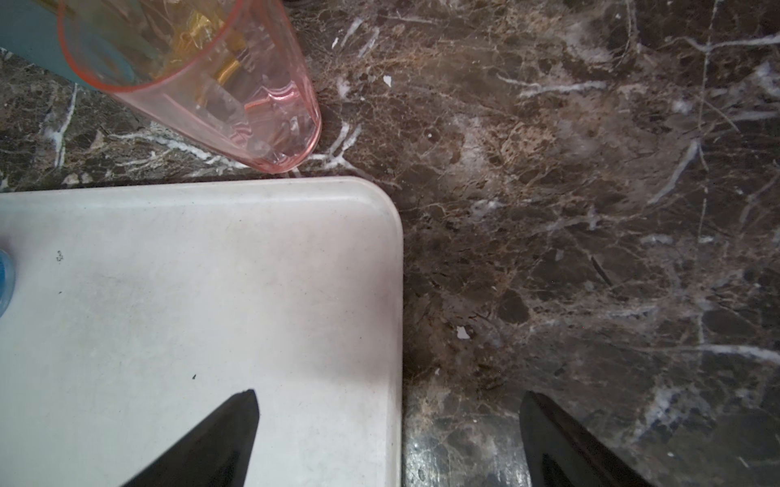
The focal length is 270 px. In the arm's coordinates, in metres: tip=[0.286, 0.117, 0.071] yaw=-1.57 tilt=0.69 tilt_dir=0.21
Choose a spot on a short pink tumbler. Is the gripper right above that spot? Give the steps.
Short pink tumbler: pixel (204, 63)
Where the gripper would land: (403, 375)
Error right in the image ~ -0.059 m
Error up in the image ~ 0.107 m
Image right, in the arm's axes = (cos(yaw), sin(yaw)) = (cos(-1.57), sin(-1.57)) = (0.001, -1.000)
Image up, in the arm's axes = (-sin(yaw), cos(yaw)) = (1.000, 0.001)
Move = error right * image right + error up * image up = -0.059 * (0.001, -1.000) + 0.107 * (1.000, 0.001) = (0.107, 0.059) m
Goal = tip + move = (0.286, 0.117) + (0.107, 0.059) = (0.393, 0.176) m
Length of the move = sqrt(0.107**2 + 0.059**2) = 0.122 m
Lined up (within 0.02 m)? 0.122 >= 0.02, so no
